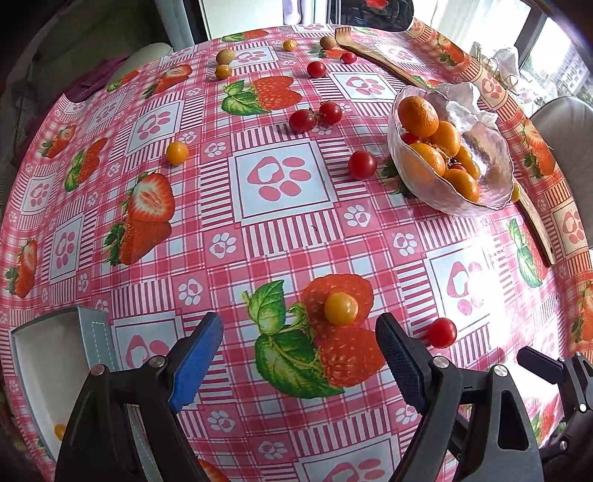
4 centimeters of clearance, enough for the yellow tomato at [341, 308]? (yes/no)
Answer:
Yes
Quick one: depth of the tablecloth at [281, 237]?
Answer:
15.7 centimeters
